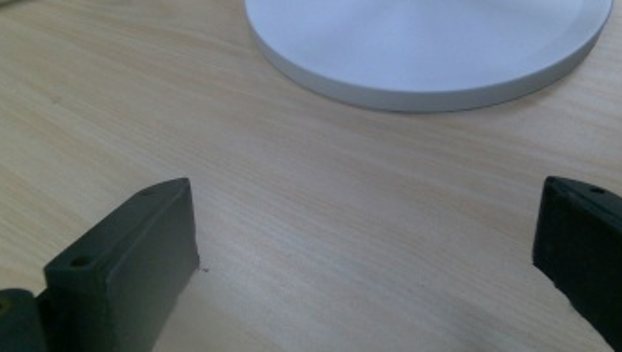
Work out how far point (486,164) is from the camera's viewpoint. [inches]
6.3 inches.
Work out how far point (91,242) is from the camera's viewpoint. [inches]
2.8 inches.
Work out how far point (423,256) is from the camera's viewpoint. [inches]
5.5 inches.
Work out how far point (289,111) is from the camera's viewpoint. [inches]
7.6 inches.
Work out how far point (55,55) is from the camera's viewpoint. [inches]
9.7 inches.
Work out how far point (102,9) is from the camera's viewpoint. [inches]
10.7 inches.
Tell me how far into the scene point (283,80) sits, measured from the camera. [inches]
8.1 inches.
